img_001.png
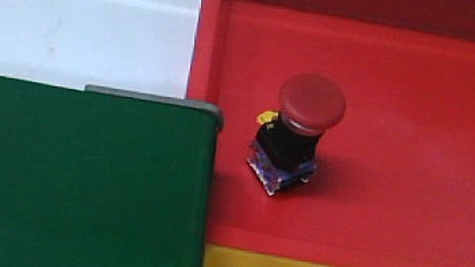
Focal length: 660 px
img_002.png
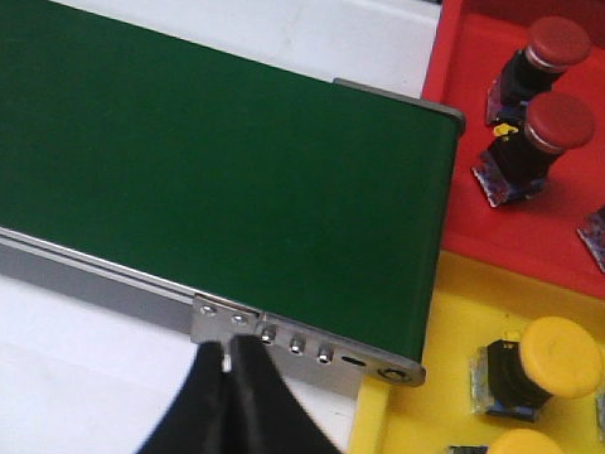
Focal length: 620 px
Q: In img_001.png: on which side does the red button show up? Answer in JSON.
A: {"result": "right"}
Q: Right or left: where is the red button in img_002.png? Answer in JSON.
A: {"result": "right"}
